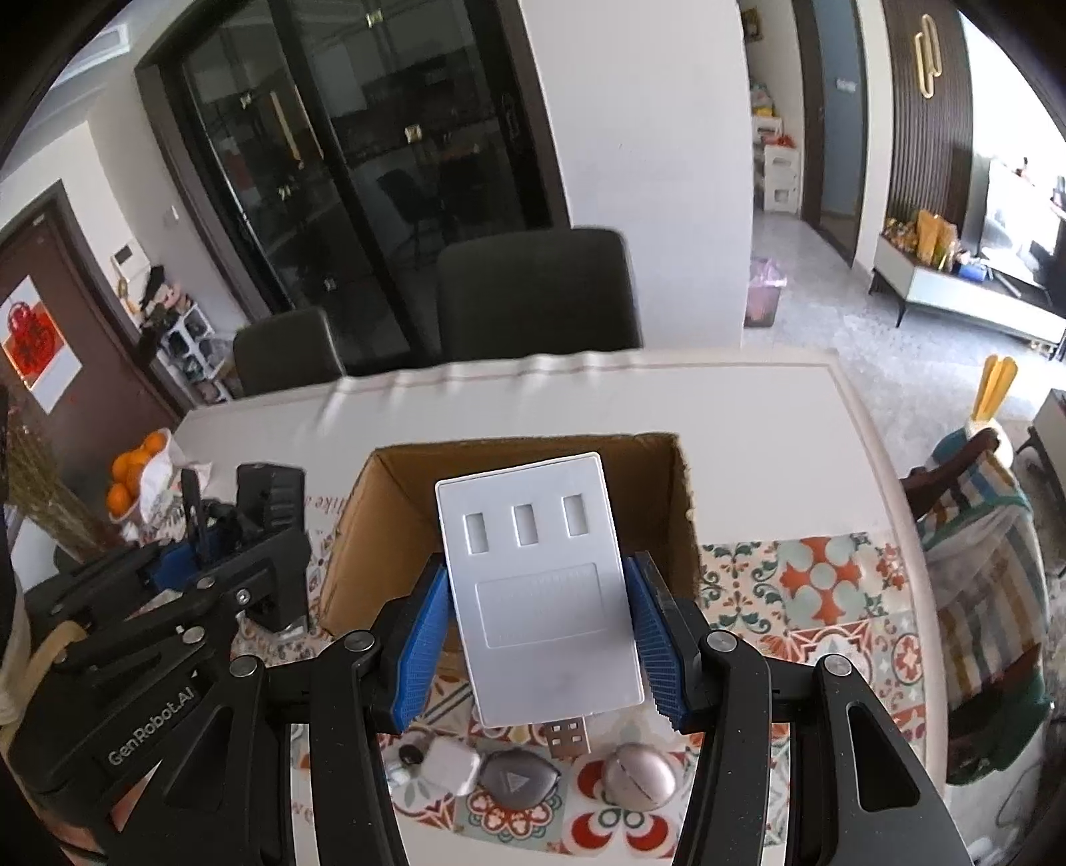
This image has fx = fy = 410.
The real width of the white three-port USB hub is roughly 4.7 cm.
